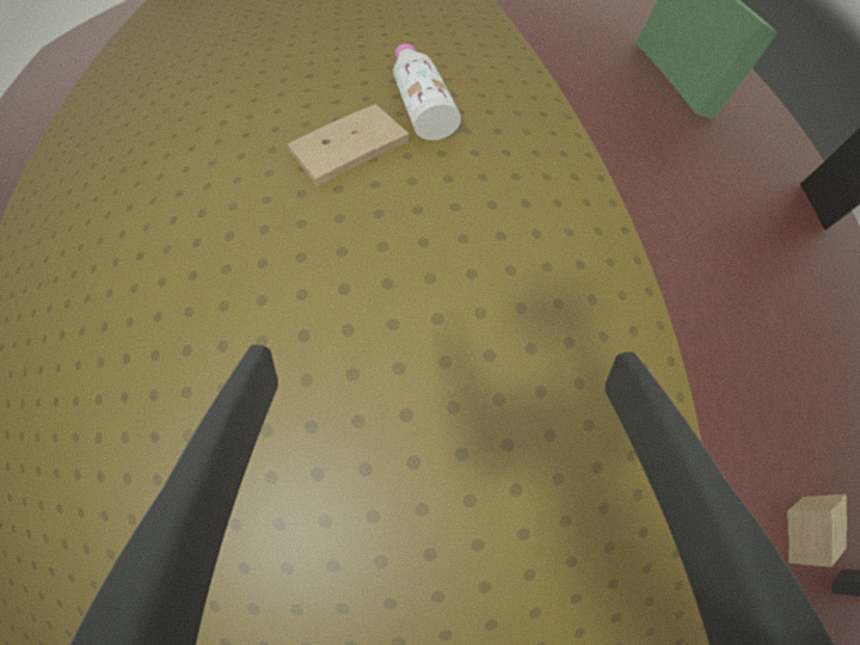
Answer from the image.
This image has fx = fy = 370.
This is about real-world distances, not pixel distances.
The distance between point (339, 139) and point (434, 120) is 11.4 cm.
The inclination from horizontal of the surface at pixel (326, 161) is 0°.
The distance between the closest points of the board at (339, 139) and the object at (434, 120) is 0.9 cm.
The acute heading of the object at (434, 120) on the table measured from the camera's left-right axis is 75°.
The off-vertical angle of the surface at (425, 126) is 0°.
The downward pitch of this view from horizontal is 70°.
